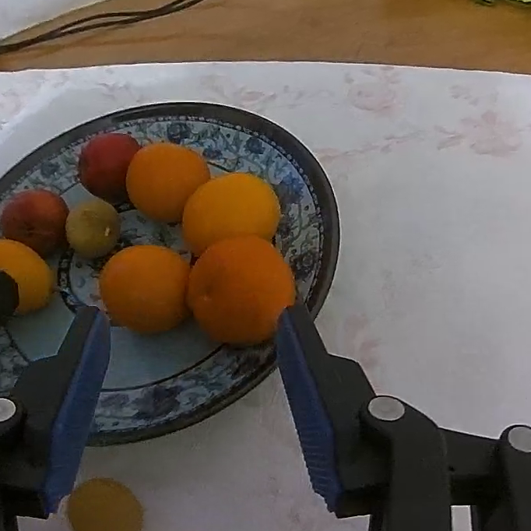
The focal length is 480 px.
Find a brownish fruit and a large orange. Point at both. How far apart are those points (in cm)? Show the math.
Brownish fruit: pixel (32, 218), depth ~ 19.8 cm
Large orange: pixel (240, 289), depth ~ 14.5 cm
Gap in the image plane ~ 8.6 cm
Depth gap = 19.8 - 14.5 = 5.3 cm
Total distance = sqrt(gap in the image plane**2 + depth gap**2) = sqrt(8.6**2 + 5.3**2) = 10.1 cm
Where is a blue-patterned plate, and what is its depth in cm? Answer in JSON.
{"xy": [170, 380], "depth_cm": 15.8}
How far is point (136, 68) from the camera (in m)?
0.344
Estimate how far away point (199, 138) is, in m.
0.242
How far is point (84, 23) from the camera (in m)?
0.439
